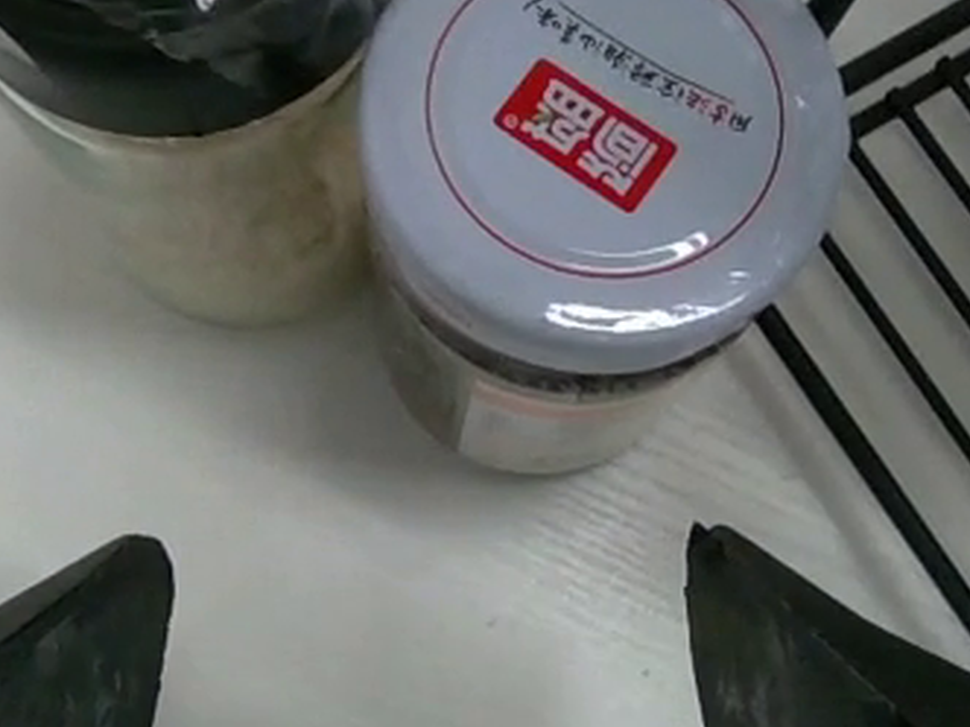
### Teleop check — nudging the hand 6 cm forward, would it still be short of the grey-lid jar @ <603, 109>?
Nope

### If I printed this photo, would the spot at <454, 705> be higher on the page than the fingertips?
Nope.

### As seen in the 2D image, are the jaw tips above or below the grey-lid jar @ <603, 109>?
In the 2D image, the jaw tips are below the grey-lid jar @ <603, 109>.

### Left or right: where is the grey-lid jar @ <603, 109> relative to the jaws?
Pretty sure it's right.

